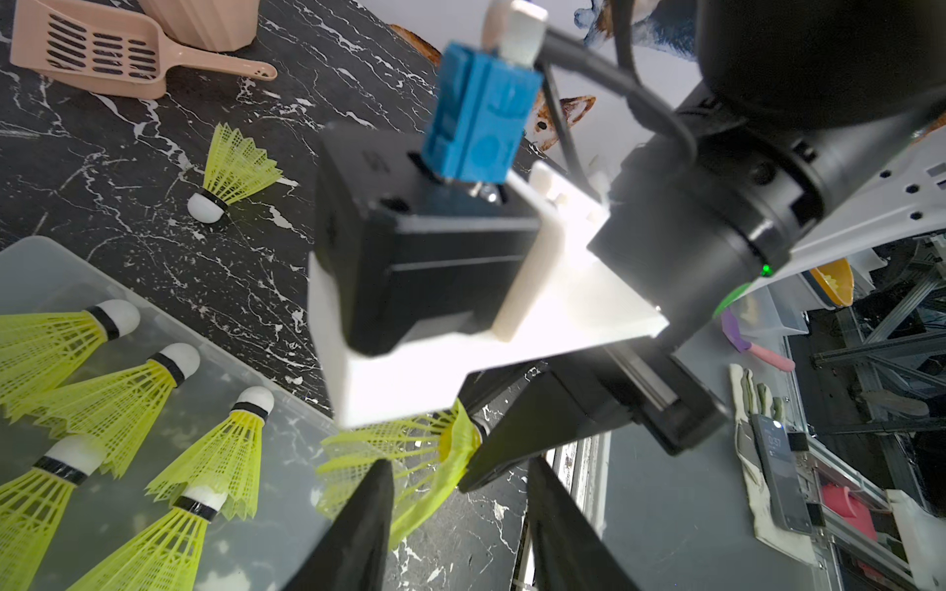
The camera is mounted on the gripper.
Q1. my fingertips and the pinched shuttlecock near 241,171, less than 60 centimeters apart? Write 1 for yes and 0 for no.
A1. 1

